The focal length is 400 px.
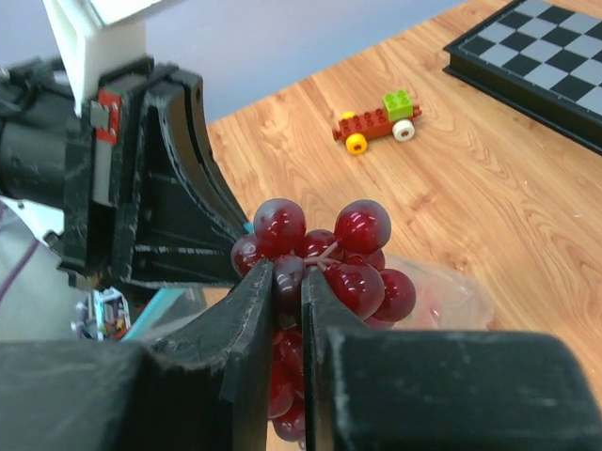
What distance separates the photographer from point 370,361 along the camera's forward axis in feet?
0.108

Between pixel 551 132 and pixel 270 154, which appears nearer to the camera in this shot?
pixel 551 132

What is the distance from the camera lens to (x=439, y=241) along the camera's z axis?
0.444m

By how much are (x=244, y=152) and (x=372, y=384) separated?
0.596 metres

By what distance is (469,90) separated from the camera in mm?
556

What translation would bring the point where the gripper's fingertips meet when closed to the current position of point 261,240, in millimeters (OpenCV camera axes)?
(-11, -12, 1)

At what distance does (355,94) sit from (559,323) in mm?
412

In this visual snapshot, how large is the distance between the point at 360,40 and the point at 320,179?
325 millimetres

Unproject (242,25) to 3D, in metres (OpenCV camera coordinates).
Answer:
(-0.091, -0.308, 0.619)

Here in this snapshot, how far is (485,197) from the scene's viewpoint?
18.05 inches

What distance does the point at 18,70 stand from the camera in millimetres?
176

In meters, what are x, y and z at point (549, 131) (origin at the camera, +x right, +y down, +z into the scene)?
(0.305, -0.116, 0.486)

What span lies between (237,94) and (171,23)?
156 millimetres

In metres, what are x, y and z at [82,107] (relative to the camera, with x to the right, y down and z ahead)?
(-0.080, -0.043, 0.147)

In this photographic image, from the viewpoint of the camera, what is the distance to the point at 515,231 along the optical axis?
42.7 centimetres

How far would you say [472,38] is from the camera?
1.831 feet

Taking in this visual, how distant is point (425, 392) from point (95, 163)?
0.161 m

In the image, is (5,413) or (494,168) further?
(494,168)

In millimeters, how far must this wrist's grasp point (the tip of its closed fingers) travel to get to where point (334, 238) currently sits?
21

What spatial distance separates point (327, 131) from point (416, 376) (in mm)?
575

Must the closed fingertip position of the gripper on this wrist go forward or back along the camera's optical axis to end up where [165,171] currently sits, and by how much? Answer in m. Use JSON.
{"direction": "forward", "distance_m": 0.027}

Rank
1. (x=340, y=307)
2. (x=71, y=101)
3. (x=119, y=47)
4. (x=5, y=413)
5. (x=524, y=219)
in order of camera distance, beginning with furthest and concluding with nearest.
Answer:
1. (x=524, y=219)
2. (x=71, y=101)
3. (x=119, y=47)
4. (x=340, y=307)
5. (x=5, y=413)

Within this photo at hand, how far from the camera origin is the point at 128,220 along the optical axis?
0.182 meters

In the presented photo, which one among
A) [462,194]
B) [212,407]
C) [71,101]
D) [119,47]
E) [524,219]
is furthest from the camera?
[462,194]

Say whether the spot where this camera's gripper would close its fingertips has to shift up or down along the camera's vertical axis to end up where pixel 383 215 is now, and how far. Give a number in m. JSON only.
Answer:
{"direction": "up", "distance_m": 0.021}

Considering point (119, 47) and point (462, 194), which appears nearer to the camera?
point (119, 47)

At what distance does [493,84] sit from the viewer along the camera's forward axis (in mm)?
527
